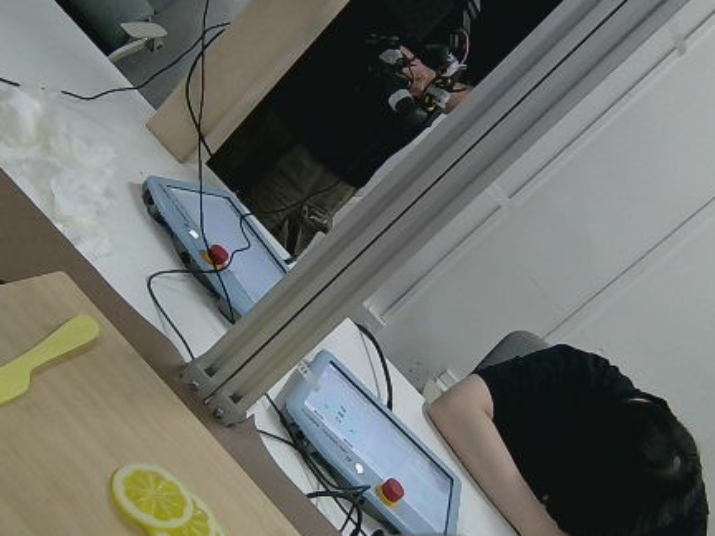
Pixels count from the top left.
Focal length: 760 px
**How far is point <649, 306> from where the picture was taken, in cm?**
243.2 cm, roughly.

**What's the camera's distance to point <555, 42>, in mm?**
Point <555, 42> sits about 559 mm away.

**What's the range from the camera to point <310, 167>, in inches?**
64.6 in or so.

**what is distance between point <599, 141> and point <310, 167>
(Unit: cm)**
Approximately 113.5 cm.

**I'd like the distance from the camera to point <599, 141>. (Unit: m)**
I'd estimate 2.372 m.

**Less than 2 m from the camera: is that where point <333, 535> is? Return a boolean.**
True

